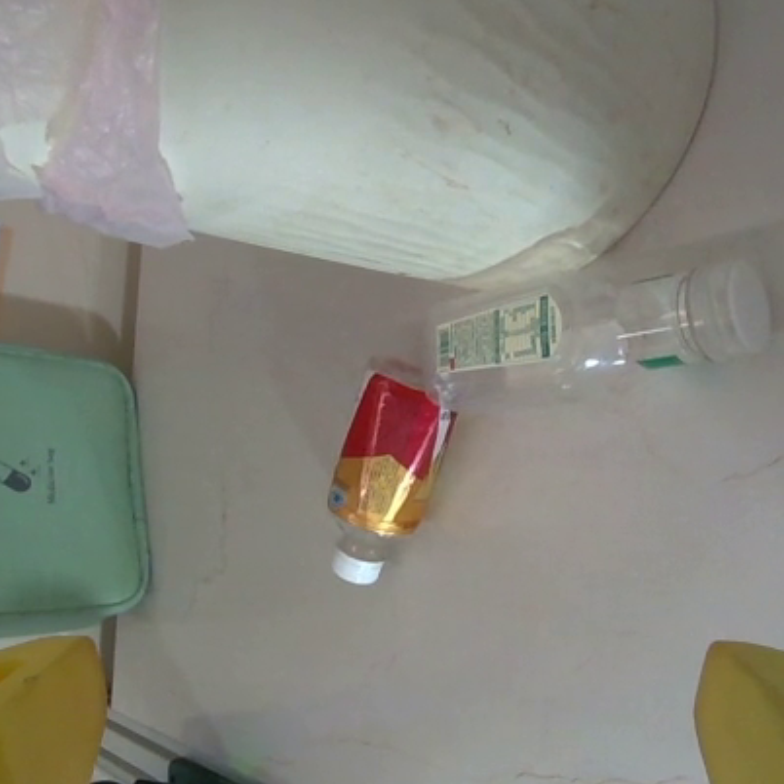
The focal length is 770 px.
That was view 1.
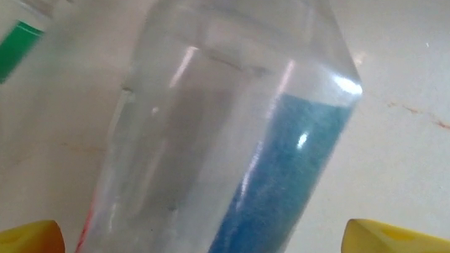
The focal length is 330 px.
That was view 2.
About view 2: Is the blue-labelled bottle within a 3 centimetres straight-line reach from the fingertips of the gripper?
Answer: No.
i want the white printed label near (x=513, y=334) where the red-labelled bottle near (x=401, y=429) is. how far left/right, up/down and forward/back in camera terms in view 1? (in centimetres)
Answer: left 5.2; down 4.7; forward 5.5
